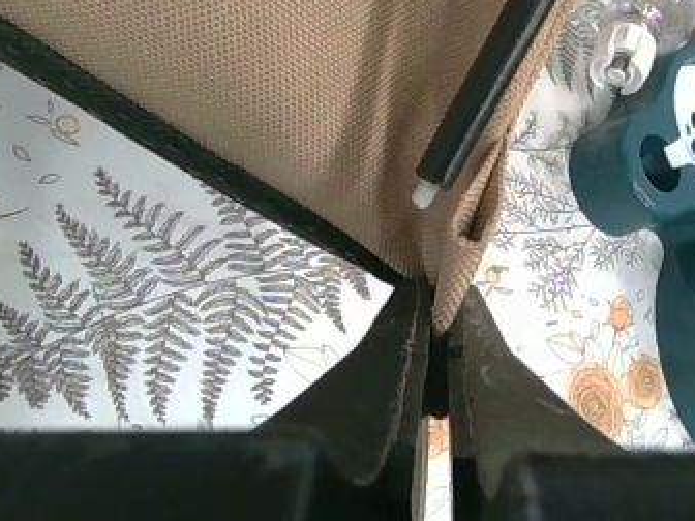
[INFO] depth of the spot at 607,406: 41 cm
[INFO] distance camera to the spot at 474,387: 9 cm
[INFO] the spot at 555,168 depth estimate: 42 cm
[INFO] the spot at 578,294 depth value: 41 cm
